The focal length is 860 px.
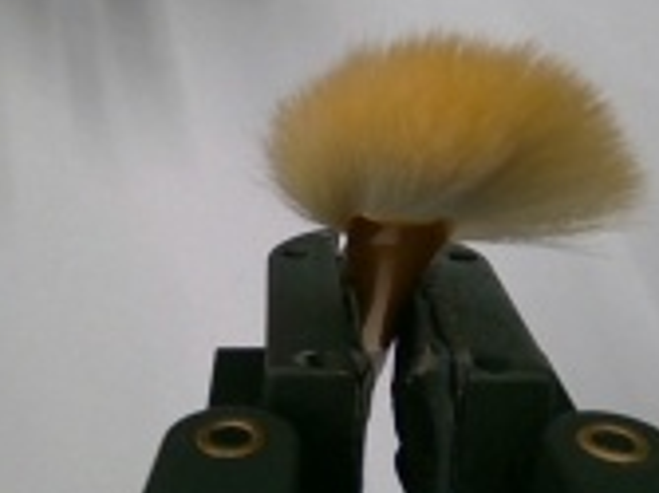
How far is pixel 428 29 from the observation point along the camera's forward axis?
0.325 metres

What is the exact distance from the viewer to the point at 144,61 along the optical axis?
337 mm

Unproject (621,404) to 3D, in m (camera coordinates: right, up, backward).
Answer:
(0.085, -0.046, -0.256)

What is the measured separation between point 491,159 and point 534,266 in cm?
19.7

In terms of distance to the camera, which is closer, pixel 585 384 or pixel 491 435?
pixel 491 435

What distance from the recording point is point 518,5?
325 millimetres

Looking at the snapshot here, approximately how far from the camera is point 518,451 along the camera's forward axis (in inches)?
3.00

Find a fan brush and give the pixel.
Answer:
(455, 136)

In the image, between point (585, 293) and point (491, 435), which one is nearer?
point (491, 435)

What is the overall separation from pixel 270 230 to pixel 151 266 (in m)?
0.043

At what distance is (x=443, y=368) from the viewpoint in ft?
0.268

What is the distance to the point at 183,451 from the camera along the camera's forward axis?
70 mm

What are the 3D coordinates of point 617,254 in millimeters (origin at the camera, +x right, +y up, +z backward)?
(91, -2, -276)

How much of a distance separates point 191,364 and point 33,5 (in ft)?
0.593

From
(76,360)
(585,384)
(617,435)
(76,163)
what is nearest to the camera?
(617,435)

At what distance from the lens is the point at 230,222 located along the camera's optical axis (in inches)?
11.77

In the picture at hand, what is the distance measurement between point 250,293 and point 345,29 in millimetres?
114

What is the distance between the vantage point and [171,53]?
1.104ft
